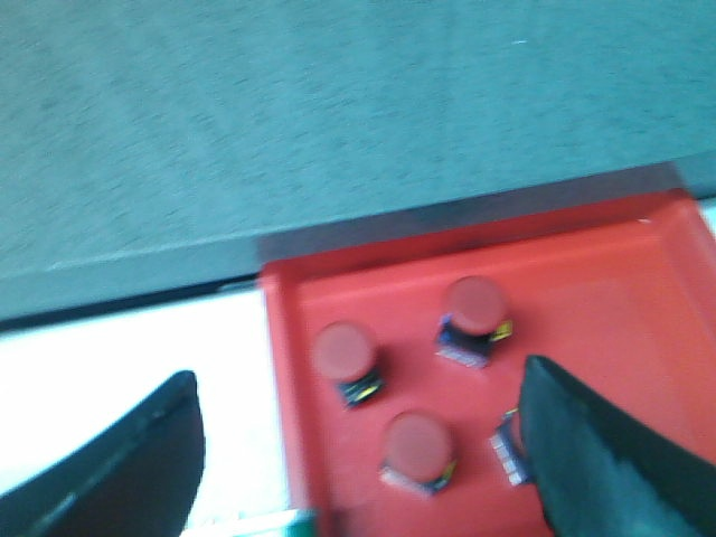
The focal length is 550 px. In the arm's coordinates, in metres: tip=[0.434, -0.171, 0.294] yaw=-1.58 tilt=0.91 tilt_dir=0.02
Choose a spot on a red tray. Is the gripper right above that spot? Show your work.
Red tray: pixel (608, 282)
Where the gripper would land: (386, 512)
Gap right in the image ≈ 0.171 m
Gap up in the image ≈ 0.164 m
Image right, in the arm's axes = (cos(yaw), sin(yaw)) = (cos(-1.58), sin(-1.58)) = (-0.009, -1.000)
Image up, in the arm's axes = (-sin(yaw), cos(yaw)) = (1.000, -0.009)
Move = gap right · image right + gap up · image up = 0.171 · (-0.009, -1.000) + 0.164 · (1.000, -0.009) = (0.162, -0.172) m
Goal = tip + move = (0.434, -0.171) + (0.162, -0.172) = (0.596, -0.343) m
Length of the move = √(0.162² + (-0.172)²) = 0.236 m
Lined up (within 0.02 m)? 0.236 ≥ 0.02, so no
